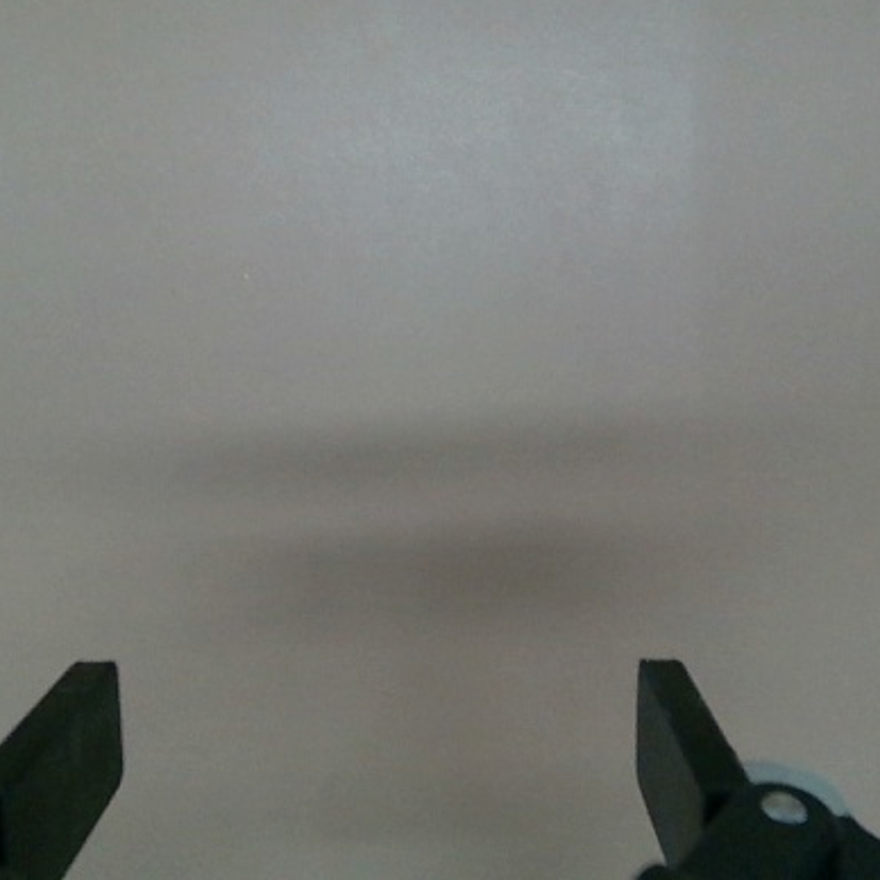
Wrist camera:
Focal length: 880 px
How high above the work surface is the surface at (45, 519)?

It's 0 mm up.

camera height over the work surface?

The camera is at 533 mm.

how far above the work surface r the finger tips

The drop is 376 mm.

